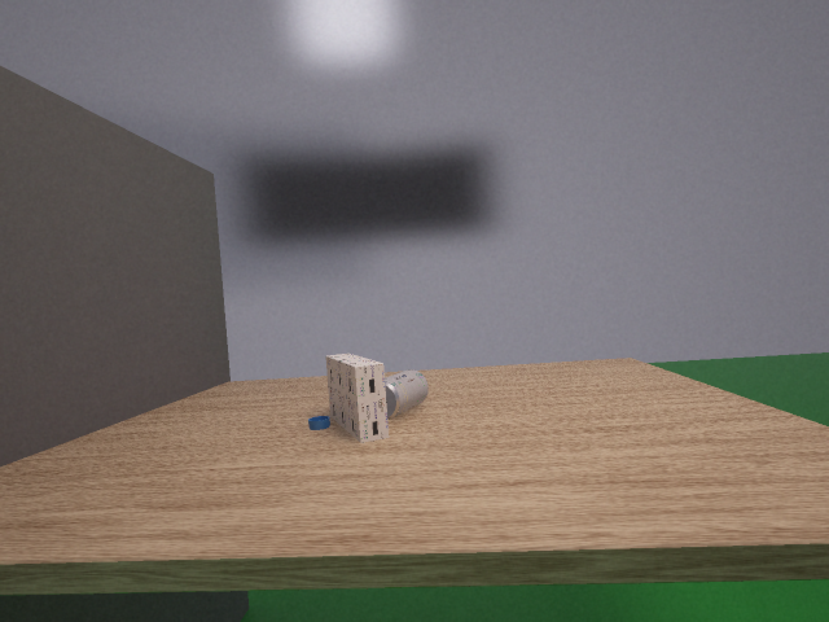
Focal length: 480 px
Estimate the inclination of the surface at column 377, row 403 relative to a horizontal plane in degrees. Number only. 90
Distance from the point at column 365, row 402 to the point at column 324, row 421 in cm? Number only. 12.7
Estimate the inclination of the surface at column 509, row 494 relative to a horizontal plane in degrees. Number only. 0
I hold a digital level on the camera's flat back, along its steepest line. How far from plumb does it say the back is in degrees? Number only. 1
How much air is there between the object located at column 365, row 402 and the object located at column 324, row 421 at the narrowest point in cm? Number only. 1.4
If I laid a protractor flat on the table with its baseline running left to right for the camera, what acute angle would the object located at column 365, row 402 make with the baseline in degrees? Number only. 67
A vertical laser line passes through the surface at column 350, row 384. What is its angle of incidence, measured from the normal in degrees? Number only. 90
